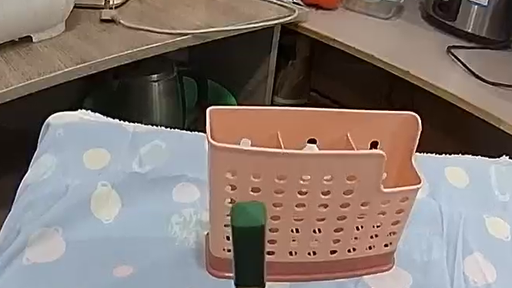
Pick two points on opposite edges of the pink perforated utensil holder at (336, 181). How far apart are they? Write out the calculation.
Physical span ~ 17.9 cm
Opposite edges: (208, 193), (416, 195)
Span in pixels = sqrt((416 - 208)**2 + (195 - 193)**2) = 208 px
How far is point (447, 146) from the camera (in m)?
0.877
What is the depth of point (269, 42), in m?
0.976
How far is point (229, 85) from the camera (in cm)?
110.6
